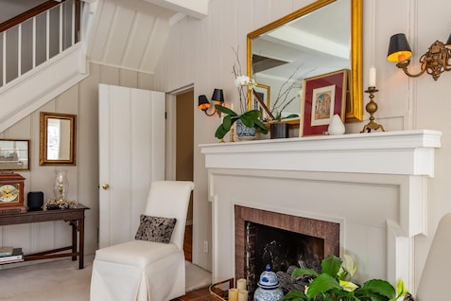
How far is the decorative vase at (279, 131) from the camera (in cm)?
242.2
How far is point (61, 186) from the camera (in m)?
3.81
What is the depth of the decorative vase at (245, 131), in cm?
273.4
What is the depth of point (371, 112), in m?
1.86
